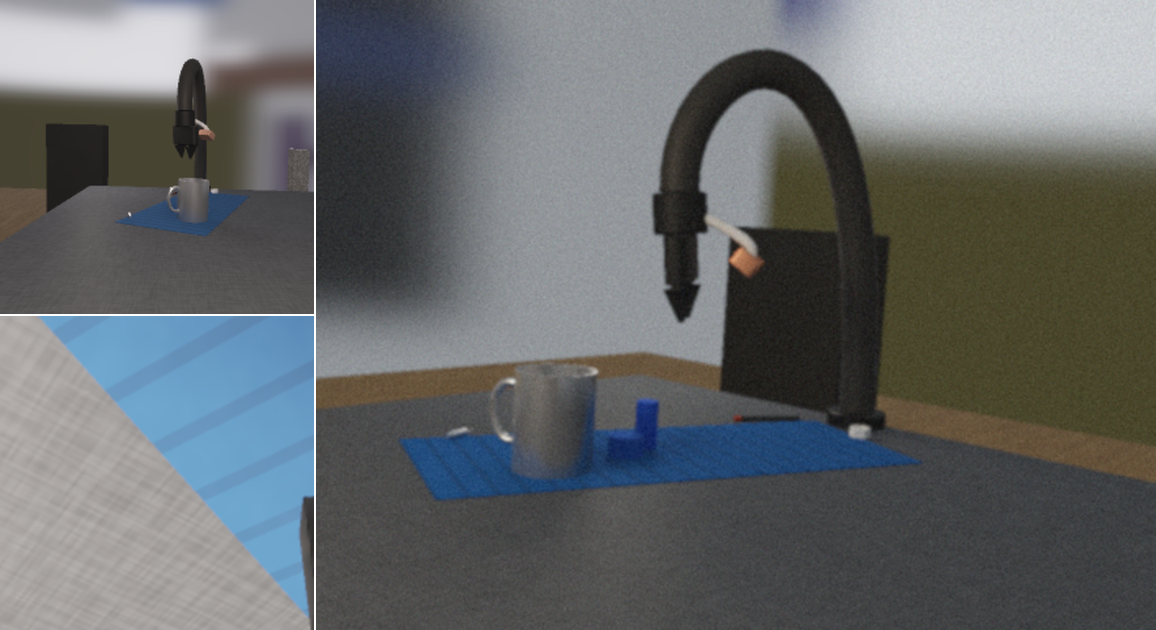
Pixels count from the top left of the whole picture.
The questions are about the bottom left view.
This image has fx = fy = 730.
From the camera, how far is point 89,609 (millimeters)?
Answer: 372 millimeters
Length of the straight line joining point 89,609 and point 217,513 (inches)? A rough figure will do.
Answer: 4 inches
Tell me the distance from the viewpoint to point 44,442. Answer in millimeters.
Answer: 303 millimeters
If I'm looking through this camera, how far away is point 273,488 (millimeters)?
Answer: 307 millimeters
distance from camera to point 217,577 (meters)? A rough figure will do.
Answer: 0.35 meters
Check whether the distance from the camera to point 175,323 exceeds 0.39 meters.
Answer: no
